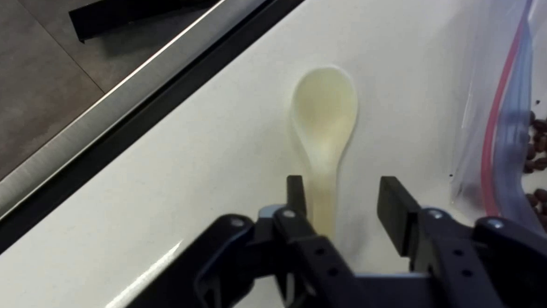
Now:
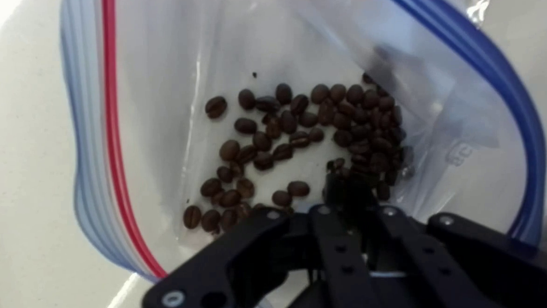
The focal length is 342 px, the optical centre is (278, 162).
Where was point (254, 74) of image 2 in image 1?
[537, 102]
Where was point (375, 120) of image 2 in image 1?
out of view
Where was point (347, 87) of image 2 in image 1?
out of view
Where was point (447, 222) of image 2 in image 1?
on the gripper
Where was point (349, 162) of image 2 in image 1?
out of view
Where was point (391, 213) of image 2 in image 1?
on the gripper
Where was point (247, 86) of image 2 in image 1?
[530, 109]
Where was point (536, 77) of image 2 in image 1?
out of view
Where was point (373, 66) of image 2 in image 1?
out of view
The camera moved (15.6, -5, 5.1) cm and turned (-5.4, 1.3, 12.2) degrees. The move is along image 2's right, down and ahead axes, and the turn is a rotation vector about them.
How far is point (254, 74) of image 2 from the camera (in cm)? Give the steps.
Match in image 1: (537, 102)
Lens distortion: small
With the camera's turn undone = (537, 102) rotated by (5.4, -1.3, -12.2) degrees = (510, 16)
Disparity in x = 510 − 254 = 256 px
Pixels from centre = 510 − 278 = 232 px
Depth = (focal length × move right − pixels from centre × move ahead) / disparity = (342 × 15.6 − 232 × 5.1) / 256 = (5335.2 − 1183.2) / 256 = 4152 / 256 = 16.2 cm
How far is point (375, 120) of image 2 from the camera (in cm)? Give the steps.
Match in image 1: out of view, so can't triangulate
Depth by eye ≈ 17.5 cm
